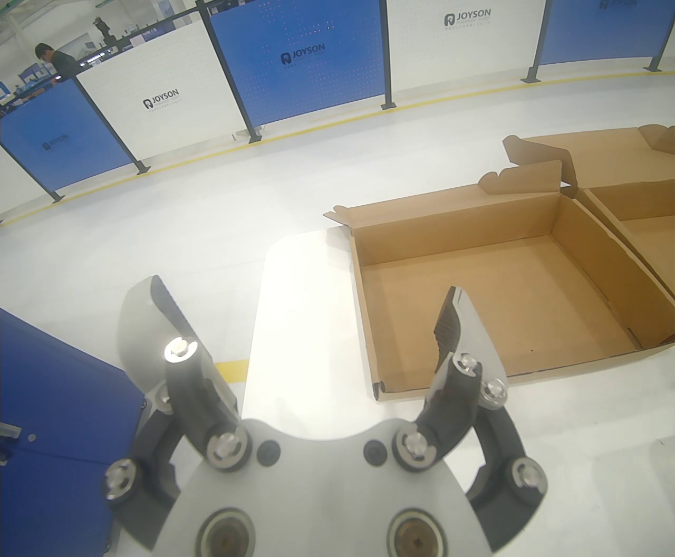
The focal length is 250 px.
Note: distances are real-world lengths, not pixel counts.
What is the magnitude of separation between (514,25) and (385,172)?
2.062 m

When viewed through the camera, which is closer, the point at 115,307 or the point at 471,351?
the point at 471,351

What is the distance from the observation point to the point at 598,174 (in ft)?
1.187

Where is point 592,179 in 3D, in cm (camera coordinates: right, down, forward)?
(40.3, -15.0, 35.1)

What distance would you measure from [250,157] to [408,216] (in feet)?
8.468

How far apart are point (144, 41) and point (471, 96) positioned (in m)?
3.196

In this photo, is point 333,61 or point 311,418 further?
point 333,61

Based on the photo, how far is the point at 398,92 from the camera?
2622mm

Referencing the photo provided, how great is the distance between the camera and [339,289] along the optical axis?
0.406 meters

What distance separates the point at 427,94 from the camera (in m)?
2.620

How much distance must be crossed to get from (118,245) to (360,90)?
2731mm

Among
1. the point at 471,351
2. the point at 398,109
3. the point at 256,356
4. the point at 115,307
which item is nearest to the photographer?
the point at 471,351

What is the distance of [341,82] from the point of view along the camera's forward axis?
2.476 m

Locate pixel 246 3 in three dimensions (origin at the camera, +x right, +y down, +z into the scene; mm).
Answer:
(-672, -2318, 1952)

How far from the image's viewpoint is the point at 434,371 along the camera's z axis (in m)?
0.291

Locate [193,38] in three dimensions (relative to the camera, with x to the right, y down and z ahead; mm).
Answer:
(-1212, -2192, 2132)

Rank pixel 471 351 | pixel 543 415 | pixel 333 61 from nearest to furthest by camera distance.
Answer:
pixel 471 351 < pixel 543 415 < pixel 333 61

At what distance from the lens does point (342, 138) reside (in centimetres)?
237.6

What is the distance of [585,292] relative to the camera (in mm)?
309

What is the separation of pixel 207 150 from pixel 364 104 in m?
1.877

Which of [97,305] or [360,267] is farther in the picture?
[97,305]

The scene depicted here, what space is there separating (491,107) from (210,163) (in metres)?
2.818

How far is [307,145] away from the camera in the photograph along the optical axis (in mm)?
2433
